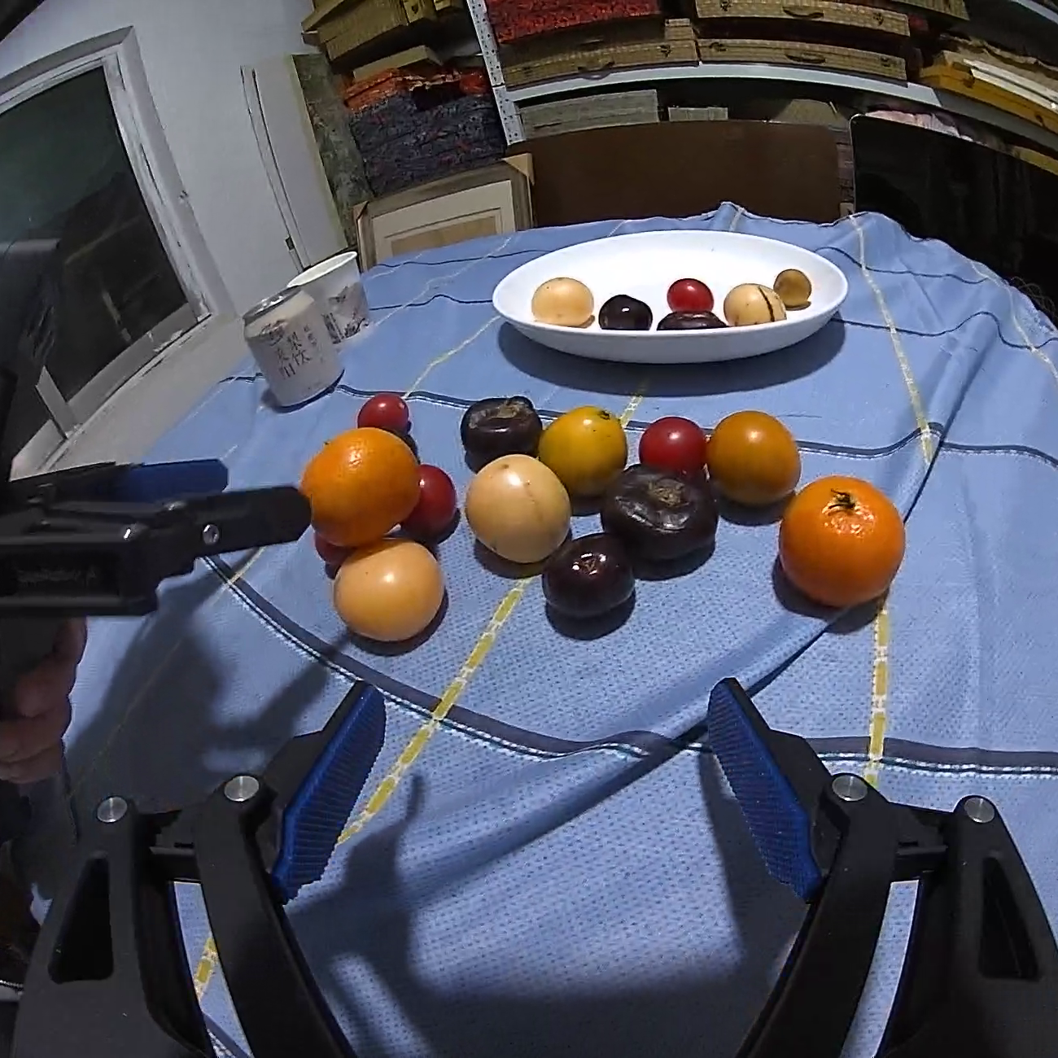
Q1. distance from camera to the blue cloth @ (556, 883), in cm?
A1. 11.6

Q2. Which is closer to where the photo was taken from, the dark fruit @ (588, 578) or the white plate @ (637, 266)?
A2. dark fruit

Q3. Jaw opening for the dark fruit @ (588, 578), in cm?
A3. 3.0

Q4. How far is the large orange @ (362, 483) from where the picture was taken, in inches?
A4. 6.4

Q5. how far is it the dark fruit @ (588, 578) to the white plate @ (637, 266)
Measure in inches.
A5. 14.1

